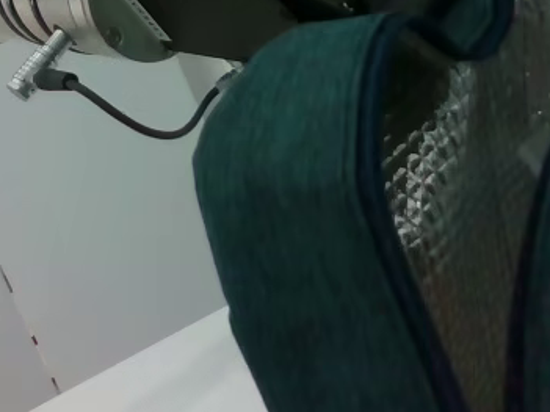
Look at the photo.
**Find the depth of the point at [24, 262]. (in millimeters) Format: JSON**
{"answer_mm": 1131}

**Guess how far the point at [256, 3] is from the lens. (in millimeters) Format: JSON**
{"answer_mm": 300}

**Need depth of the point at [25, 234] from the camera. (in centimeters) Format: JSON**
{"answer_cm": 113.0}

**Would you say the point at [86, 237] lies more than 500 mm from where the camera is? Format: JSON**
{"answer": true}

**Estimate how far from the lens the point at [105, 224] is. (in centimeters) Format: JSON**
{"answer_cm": 115.4}

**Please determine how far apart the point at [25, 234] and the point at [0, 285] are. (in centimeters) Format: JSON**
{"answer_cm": 6.7}

